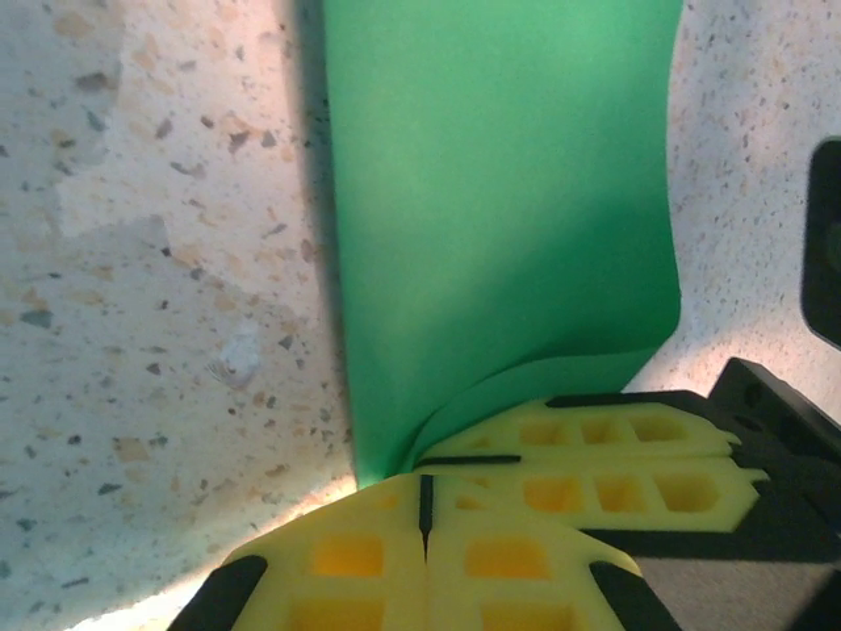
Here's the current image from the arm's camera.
Q1. Along the gripper's pointing direction, how far is the fingertip plane from the green paper located at 500,197? In centimetres, please. Reply in plain English.
A1. Measured along the approach axis, the fingertips are short of the green paper located at 500,197 by 3.2 cm.

